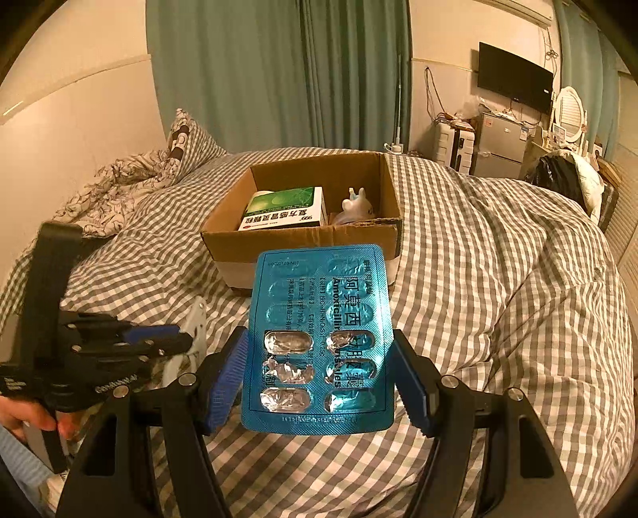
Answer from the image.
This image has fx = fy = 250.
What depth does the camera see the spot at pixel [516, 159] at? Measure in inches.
roughly 49.0in
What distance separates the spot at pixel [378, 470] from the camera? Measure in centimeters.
roughly 14.7cm
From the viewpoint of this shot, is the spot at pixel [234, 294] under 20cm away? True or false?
false
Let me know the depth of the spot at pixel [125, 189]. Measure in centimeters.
roughly 57.8cm
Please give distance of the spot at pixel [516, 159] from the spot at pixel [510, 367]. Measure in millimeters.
roughly 1866mm
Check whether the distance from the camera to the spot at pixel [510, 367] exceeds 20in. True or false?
false
